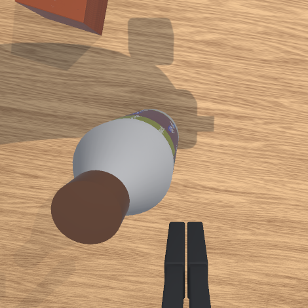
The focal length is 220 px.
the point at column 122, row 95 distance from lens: 26 cm
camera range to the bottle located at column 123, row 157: 12 cm
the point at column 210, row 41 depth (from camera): 23 cm
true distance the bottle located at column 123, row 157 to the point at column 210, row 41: 18 cm
